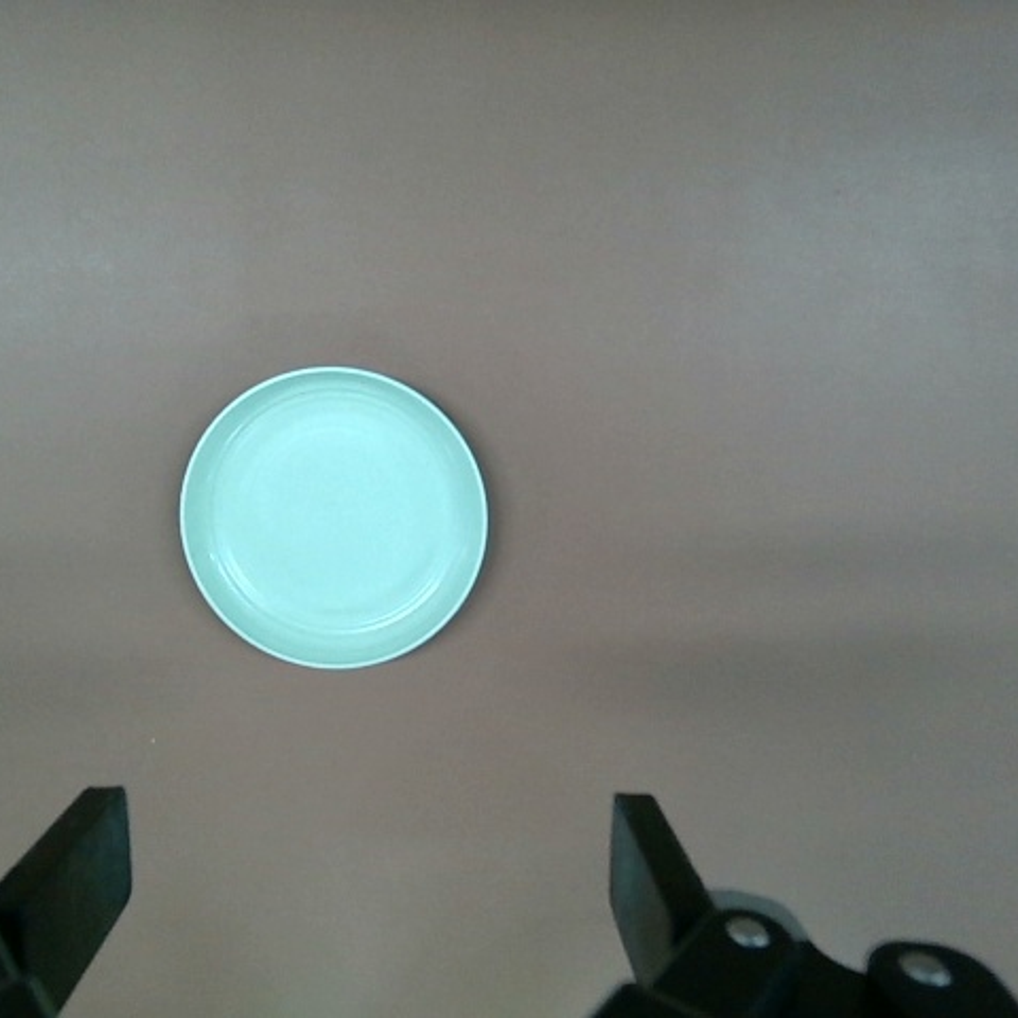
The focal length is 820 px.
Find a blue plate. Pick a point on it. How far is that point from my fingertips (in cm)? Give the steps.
Where the fingertips would meet: at (377, 811), depth: about 16.4 cm
Blue plate: at (334, 503), depth: about 54.9 cm
Forward = object depth - fingertip depth = 54.9 - 16.4 = 38.5 cm
Right of the fingertips: about -5.4 cm
Down from the fingertips: about -6.6 cm
Distance = sqrt(forward^2 + right^2 + down^2) = sqrt(38.5^2 + (-5.4)^2 + (-6.6)^2) = 39.4 cm
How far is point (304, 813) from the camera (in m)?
0.595
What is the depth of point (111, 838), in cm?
14.4
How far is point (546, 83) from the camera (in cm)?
50.3
